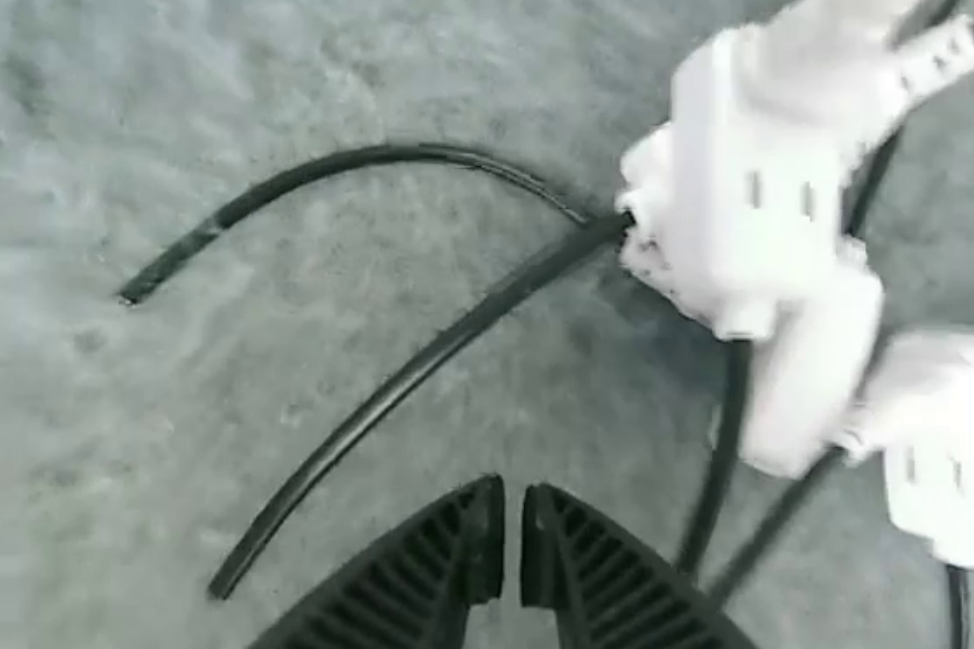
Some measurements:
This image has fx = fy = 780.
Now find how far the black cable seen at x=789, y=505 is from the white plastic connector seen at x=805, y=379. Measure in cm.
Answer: about 5.1 centimetres
